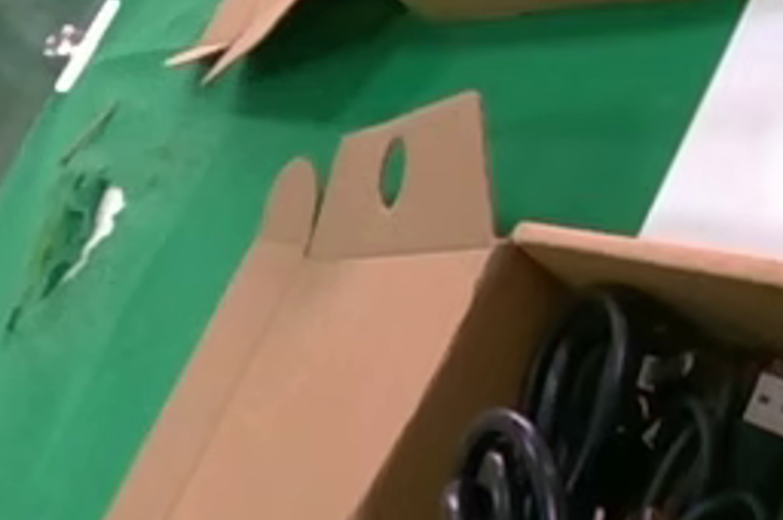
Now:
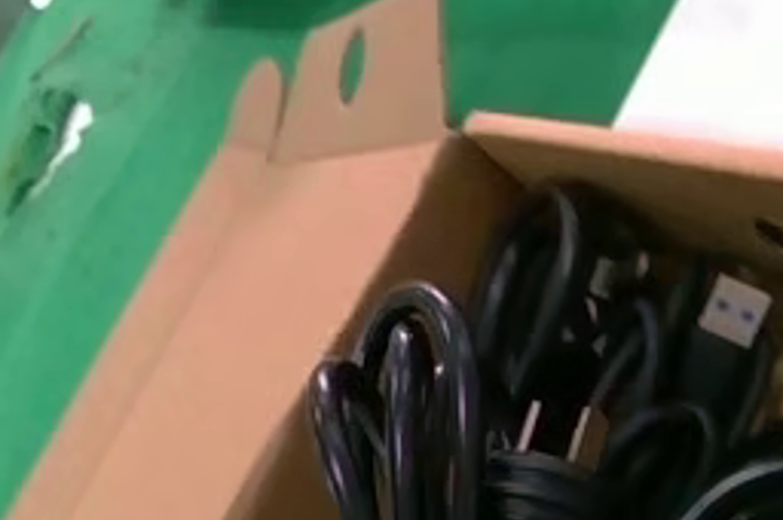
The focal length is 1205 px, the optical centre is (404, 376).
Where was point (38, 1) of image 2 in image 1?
[61, 85]
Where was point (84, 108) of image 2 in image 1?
[116, 193]
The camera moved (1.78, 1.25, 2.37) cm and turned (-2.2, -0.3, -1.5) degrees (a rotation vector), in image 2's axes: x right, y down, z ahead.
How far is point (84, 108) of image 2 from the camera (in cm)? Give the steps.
Match in image 1: (116, 193)
Lens distortion: small
Corrected for the turn = (116, 193) rotated by (2.2, 0.3, 1.5) degrees = (126, 138)
Shift in x = 126 - 84 = 42 px
Pixels from centre = 126 - 404 = -278 px
Depth = (focal length * move right - pixels from centre * move ahead) / shift = (1205 * 1.78 - (-278) * 2.37) / 42 = (2144.9 - (-658.86)) / 42 = 2803.76 / 42 = 66.8 cm
